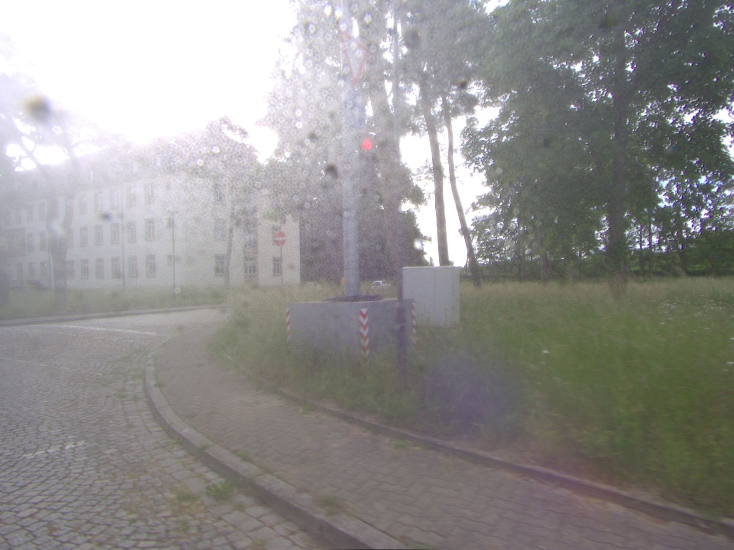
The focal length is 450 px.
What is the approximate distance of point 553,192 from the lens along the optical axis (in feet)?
54.3

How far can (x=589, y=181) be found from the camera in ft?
54.2

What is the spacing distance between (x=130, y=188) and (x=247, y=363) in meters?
47.5

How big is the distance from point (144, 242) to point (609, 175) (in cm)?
4419

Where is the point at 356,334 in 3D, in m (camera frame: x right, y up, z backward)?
(-0.14, -0.76, -5.94)

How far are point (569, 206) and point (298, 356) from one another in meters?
12.8

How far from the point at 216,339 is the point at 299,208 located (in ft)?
40.6

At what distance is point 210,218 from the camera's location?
1799 inches

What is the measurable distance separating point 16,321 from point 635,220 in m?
24.8

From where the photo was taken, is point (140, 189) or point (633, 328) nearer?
point (633, 328)

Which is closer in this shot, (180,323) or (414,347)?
(414,347)

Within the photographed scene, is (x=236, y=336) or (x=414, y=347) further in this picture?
(x=236, y=336)

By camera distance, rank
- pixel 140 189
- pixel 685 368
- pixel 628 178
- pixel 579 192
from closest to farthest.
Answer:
1. pixel 685 368
2. pixel 628 178
3. pixel 579 192
4. pixel 140 189

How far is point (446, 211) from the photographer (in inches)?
713

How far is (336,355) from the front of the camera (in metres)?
5.86

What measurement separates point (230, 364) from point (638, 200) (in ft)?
53.0

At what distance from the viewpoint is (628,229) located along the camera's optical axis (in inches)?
674

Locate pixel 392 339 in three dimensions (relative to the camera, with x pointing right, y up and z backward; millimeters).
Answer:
(293, -721, -5198)

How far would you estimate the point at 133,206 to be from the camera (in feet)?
156

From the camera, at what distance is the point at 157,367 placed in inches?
317

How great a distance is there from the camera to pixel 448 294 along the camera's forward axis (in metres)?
8.16

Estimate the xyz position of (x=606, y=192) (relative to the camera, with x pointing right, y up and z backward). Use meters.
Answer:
(8.22, 2.73, -15.23)

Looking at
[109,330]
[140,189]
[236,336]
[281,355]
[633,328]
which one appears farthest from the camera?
[140,189]
